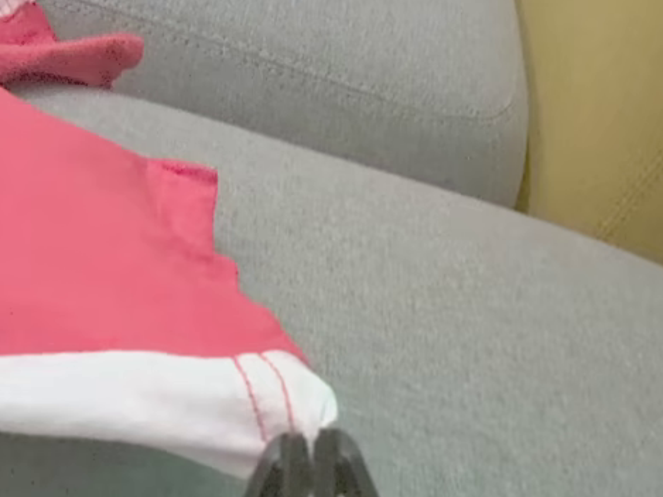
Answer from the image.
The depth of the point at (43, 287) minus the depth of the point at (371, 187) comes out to -5 inches.
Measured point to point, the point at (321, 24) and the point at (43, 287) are 12 inches apart.
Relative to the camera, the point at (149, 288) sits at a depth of 8 inches.
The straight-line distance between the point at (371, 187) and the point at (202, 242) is 4 inches.
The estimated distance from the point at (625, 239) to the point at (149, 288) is 13 inches.
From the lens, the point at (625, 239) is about 17 inches away.
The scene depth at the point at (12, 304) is 7 inches.
